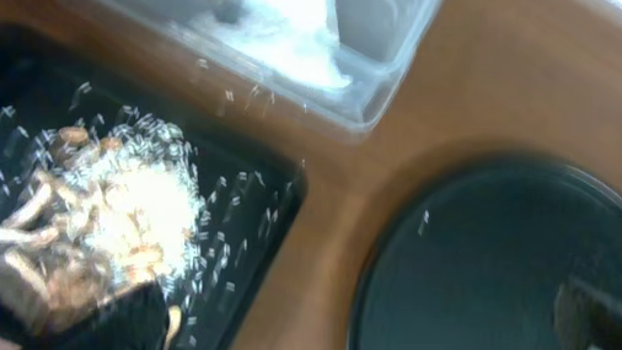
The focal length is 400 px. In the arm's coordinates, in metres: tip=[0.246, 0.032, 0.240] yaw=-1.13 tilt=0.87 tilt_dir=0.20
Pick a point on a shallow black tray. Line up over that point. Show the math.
Shallow black tray: pixel (27, 74)
Going straight down, the gripper lands at: (278, 314)
Offset right in the picture: about -0.223 m
Offset up in the picture: about 0.185 m
Picture right, in the arm's axes = (cos(yaw), sin(yaw)) = (cos(-1.13), sin(-1.13)) = (0.427, -0.904)
Picture up, in the arm's axes = (-sin(yaw), cos(yaw)) = (0.904, 0.427)
Move = offset right * picture right + offset up * picture up = -0.223 * (0.427, -0.904) + 0.185 * (0.904, 0.427) = (0.072, 0.281) m
New position = tip + move = (0.246, 0.032) + (0.072, 0.281) = (0.318, 0.313) m
Length of the move = sqrt(0.072^2 + 0.281^2) = 0.290 m
Lined up before moving (within 0.02 m)? 0.290 >= 0.02, so no
